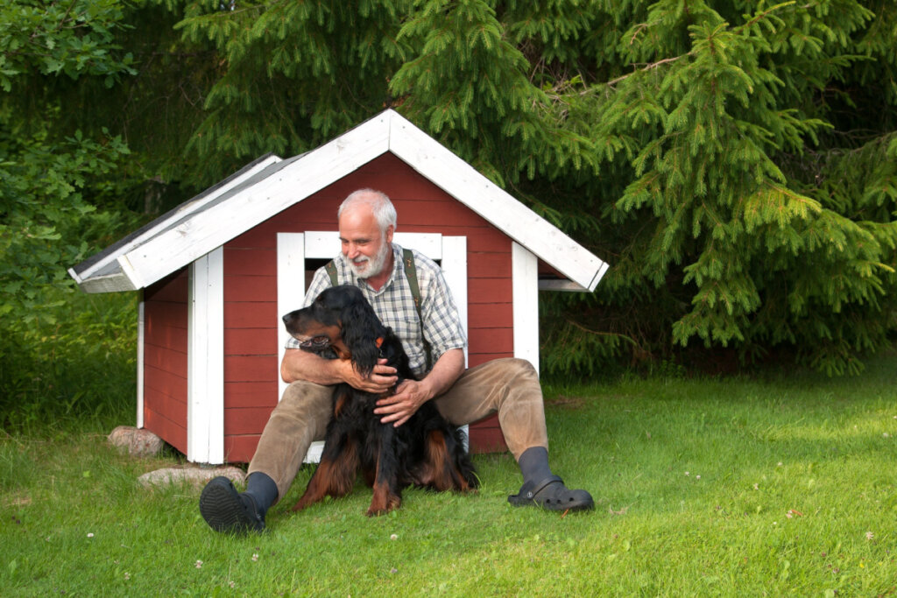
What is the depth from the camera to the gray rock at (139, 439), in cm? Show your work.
Edges: (107, 436), (163, 447)
Actual size parallel to the image plane ≈ 37.7 cm
Apparent size = sqrt((163 - 107)^2 + (447 - 436)^2) = 57 px
Focal length ≈ 810 px
Distance from the camera = focal length * actual size / apparent size = 810 * 37.7 / 57 = 535.7 cm
